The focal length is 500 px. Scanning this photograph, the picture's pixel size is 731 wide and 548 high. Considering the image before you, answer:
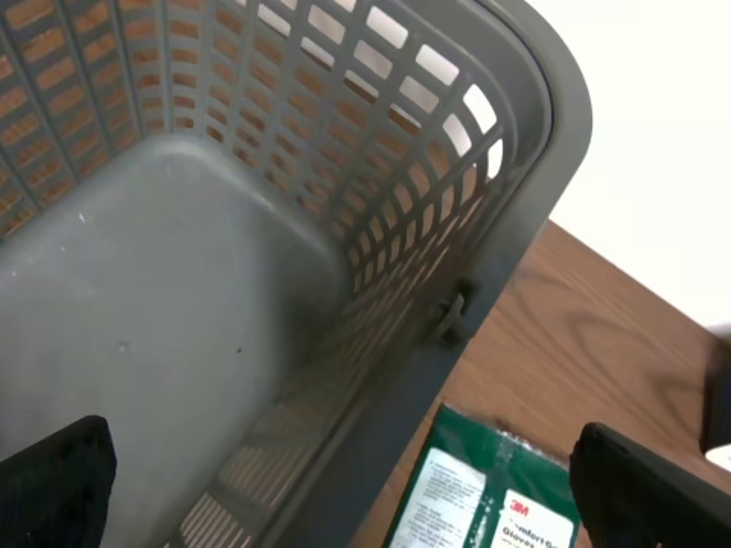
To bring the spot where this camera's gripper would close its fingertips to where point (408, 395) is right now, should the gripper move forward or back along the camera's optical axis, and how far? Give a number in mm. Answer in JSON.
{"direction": "forward", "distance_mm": 60}

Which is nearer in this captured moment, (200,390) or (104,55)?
(104,55)

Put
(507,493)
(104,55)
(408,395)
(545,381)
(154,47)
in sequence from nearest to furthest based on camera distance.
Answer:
(408,395), (104,55), (154,47), (507,493), (545,381)

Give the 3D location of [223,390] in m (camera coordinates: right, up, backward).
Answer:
(-0.110, -0.090, -0.378)

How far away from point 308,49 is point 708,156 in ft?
1.198

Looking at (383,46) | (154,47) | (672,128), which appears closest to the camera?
(383,46)

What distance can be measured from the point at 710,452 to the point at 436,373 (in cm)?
49.7

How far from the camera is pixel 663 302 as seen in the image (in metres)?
0.586

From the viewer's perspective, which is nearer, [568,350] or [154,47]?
[154,47]

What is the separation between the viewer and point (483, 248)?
0.598 feet

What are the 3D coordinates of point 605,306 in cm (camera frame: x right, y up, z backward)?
(26.6, -3.6, -55.8)

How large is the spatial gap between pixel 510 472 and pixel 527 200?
11.95 inches

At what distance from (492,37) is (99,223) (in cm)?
33.0

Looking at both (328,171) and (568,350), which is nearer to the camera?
(328,171)

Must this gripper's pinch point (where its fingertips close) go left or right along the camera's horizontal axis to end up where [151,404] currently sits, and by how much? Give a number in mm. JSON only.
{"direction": "left", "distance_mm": 154}

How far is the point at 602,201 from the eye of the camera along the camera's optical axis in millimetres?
534

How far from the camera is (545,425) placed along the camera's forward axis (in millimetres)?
480

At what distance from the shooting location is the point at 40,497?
0.071 metres

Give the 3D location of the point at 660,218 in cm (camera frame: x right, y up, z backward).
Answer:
(30.0, 5.7, -51.4)

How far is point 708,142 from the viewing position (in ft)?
1.435

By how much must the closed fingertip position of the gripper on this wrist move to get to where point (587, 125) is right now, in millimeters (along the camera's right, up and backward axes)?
(104, 100, -129)

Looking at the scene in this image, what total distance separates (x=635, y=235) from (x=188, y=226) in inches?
18.18

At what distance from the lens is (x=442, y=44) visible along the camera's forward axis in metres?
0.260

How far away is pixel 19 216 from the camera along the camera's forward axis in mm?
353

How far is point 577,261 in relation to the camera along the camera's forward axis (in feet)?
1.878

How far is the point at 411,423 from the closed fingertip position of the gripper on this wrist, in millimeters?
61

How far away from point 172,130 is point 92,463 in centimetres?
40.6
